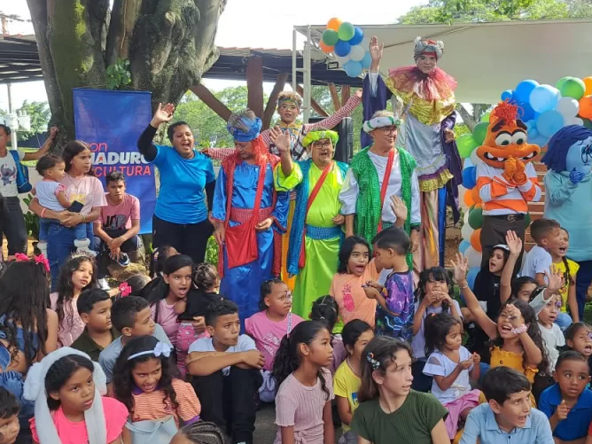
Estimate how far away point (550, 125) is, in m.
6.04
